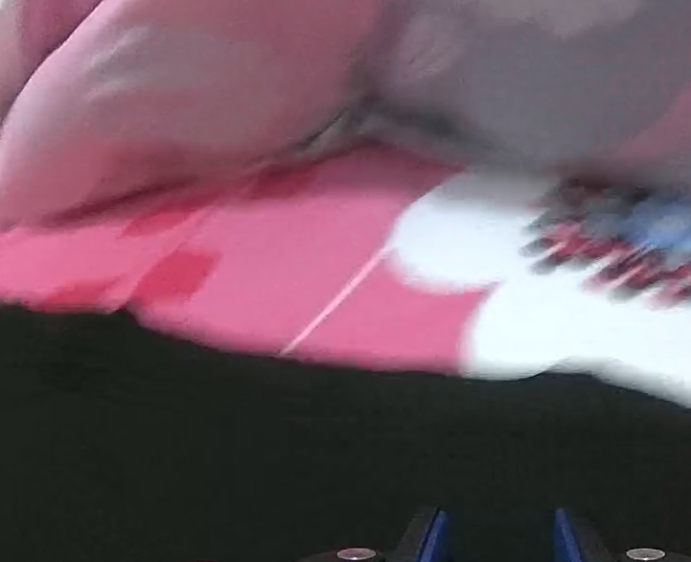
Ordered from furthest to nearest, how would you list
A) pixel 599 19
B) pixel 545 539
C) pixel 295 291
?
pixel 295 291 → pixel 599 19 → pixel 545 539

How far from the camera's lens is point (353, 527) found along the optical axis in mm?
179

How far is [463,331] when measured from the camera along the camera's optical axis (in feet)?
0.824

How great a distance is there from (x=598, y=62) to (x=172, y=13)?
215mm

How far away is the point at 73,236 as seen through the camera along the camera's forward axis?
0.421 m

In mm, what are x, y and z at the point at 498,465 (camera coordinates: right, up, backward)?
(40, -49, -184)

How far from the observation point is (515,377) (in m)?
0.215

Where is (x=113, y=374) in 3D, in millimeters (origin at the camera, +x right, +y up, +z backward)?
(-91, -34, -268)

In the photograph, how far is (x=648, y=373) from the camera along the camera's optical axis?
20.7 cm

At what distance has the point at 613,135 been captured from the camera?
0.290 meters

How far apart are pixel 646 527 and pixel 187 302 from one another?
0.739 feet

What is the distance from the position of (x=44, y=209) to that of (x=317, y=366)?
295 mm

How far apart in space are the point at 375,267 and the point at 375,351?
0.201 ft

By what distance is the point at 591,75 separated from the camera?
271 millimetres

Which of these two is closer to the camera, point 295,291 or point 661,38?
point 661,38

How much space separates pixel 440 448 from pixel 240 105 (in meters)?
0.254

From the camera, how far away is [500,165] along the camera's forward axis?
1.139ft

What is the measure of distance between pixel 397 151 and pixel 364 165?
0.065ft

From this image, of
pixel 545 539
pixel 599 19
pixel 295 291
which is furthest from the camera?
pixel 295 291

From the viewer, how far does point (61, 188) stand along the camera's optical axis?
0.439 metres

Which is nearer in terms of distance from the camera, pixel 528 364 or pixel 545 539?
pixel 545 539

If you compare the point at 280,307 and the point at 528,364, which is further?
the point at 280,307

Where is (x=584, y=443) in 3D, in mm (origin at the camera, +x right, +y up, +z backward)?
(64, -44, -182)
